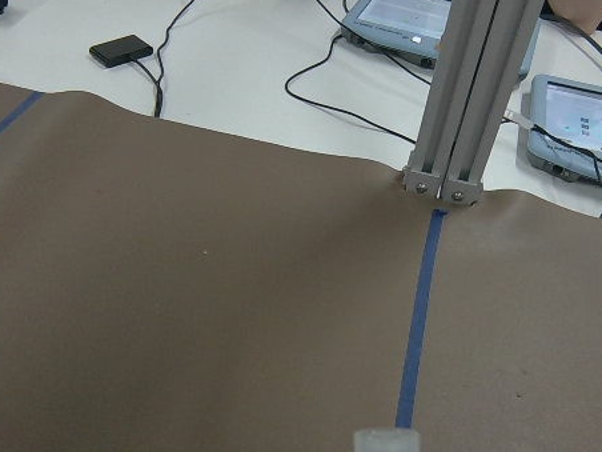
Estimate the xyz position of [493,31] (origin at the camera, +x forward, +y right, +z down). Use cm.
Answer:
(44.0, 13.8, -14.0)

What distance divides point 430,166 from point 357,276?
0.410 feet

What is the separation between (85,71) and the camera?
86.4 cm

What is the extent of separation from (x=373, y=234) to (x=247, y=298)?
124 mm

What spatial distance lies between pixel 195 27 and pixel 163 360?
69.6 cm

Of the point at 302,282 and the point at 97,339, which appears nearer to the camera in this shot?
the point at 97,339

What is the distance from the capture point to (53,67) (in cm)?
86.3

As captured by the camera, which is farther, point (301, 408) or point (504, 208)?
point (504, 208)

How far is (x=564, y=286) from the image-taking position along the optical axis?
48.4cm

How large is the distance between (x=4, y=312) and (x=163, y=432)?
0.146 metres

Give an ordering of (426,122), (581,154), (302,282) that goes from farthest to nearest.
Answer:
1. (581,154)
2. (426,122)
3. (302,282)

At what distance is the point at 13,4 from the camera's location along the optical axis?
38.77 inches

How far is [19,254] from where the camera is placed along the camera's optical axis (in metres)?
0.472

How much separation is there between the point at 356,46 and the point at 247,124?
0.922 ft

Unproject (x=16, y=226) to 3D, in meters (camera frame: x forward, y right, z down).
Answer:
(0.492, -0.218, 0.000)

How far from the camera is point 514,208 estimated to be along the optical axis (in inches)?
21.45

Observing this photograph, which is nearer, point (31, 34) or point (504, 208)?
point (504, 208)

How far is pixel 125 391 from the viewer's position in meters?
0.394

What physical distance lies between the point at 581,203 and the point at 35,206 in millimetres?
593

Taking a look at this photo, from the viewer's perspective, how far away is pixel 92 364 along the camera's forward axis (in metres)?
0.406

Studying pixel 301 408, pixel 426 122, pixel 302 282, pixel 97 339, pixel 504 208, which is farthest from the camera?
pixel 504 208

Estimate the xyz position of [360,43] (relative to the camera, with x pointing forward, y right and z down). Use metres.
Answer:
(0.974, 0.093, -0.286)

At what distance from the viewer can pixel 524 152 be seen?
2.620ft
